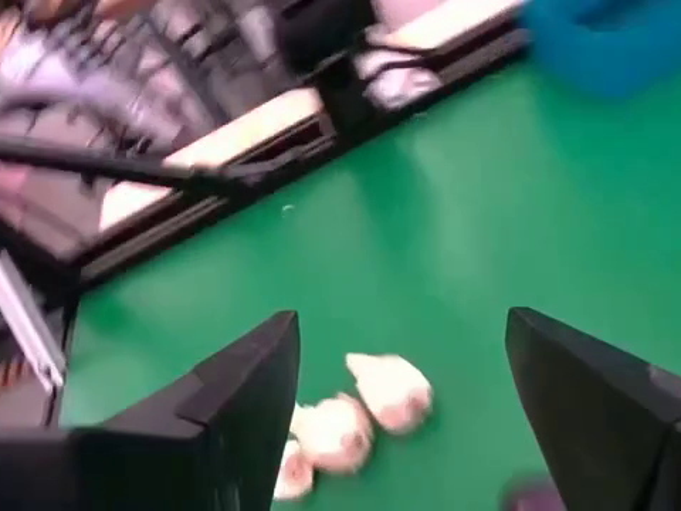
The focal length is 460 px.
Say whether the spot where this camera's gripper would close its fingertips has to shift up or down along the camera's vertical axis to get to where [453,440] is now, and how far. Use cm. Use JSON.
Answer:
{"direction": "down", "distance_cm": 9.3}

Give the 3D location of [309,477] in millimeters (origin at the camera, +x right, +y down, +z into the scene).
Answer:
(-19, 137, 283)

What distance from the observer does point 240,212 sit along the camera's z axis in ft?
1.649

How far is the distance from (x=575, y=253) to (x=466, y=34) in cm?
29.2

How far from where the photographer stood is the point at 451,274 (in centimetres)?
34.8

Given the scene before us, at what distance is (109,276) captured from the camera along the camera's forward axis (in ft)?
1.690

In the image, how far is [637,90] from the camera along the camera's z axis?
0.364 metres

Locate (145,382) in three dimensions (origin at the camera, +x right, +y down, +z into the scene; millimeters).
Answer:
(-171, 111, 406)

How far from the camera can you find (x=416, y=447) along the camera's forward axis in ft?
0.924

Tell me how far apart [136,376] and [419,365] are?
0.847 feet

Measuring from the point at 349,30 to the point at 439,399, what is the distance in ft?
0.996

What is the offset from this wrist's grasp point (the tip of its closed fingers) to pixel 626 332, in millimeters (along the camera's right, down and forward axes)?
(160, 28, 164)

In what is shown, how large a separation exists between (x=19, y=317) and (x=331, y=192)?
1.034 feet

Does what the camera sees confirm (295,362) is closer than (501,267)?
Yes

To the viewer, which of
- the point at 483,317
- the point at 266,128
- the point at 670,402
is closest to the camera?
the point at 670,402

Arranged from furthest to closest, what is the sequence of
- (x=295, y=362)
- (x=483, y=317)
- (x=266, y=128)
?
(x=266, y=128) > (x=483, y=317) > (x=295, y=362)

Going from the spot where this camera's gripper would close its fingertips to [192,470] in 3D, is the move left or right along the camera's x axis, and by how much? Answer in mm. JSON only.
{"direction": "left", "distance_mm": 33}

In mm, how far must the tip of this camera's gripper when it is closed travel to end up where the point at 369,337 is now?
239

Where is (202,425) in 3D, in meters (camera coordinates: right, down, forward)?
(-0.019, 0.023, 0.062)

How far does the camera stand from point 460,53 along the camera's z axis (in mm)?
480

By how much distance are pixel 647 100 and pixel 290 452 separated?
0.389 m

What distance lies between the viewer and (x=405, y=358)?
12.65 inches

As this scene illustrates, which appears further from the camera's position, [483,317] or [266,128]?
[266,128]

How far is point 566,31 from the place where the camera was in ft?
1.227

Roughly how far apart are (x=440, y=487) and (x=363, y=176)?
0.952 feet

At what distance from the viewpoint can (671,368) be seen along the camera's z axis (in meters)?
0.251

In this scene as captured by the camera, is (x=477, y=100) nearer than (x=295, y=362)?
No
